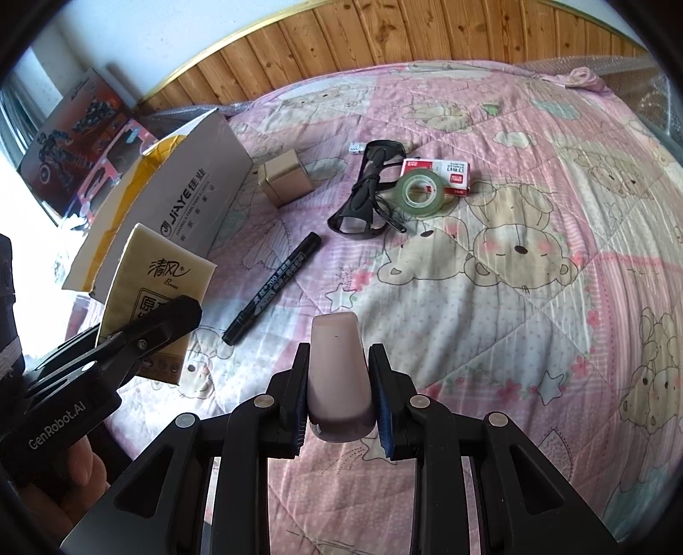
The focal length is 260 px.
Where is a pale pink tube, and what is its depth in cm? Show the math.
Location: (337, 380)
Endpoints: (307, 383), (368, 372)
Apparent span = sqrt((368 - 307)^2 + (383 - 372)^2) = 62 px
True span ≈ 2.3 cm
Depth = focal length * true span / apparent span = 260 * 2.3 / 62 = 9.6 cm
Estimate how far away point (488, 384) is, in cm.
15.0
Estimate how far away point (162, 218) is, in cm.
23.8
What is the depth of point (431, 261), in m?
0.206
